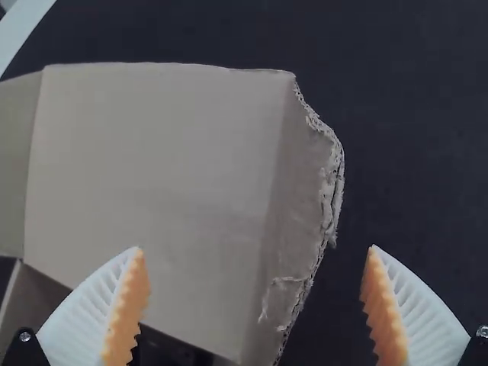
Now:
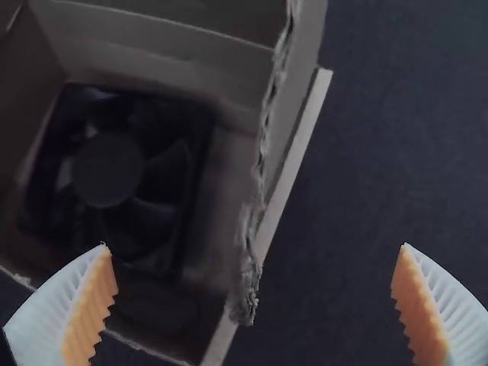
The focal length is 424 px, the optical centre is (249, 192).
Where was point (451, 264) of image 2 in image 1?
out of view
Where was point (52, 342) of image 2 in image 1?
on the gripper
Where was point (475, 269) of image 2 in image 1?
out of view
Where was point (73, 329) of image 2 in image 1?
on the gripper
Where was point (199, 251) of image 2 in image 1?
out of view
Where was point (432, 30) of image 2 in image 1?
[413, 167]
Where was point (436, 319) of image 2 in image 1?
on the gripper
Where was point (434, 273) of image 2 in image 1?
on the gripper
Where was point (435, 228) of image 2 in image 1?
out of view
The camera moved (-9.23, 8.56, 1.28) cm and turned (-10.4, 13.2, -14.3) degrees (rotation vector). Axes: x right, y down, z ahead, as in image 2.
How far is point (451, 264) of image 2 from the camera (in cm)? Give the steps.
In image 1: out of view, so can't triangulate
Depth ≈ 23.3 cm
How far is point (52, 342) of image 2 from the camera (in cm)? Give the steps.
In image 1: it moves with the camera, so can't triangulate
Depth ≈ 8.9 cm
